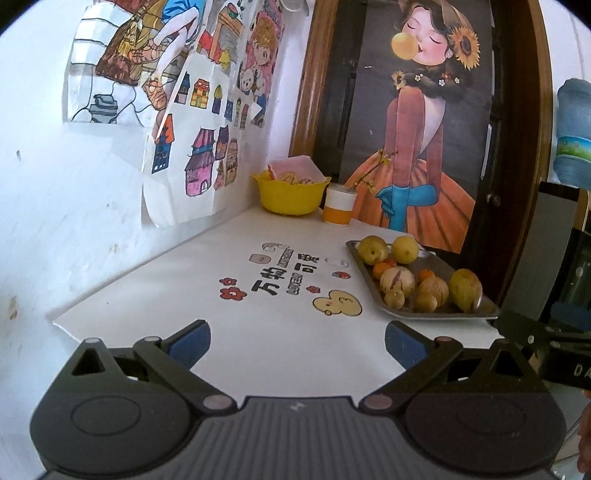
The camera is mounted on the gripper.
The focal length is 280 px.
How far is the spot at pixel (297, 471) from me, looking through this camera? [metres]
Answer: The spot at pixel (297, 471) sits about 0.038 m away.
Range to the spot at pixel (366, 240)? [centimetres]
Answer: Roughly 47.0 cm.
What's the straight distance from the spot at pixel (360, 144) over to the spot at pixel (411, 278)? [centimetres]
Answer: Somewhere around 78.9 cm.
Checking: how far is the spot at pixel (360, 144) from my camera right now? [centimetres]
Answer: I'd say 98.7 cm.
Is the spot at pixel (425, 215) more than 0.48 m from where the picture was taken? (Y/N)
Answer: Y
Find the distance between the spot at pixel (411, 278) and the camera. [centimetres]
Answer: About 35.5 cm from the camera.
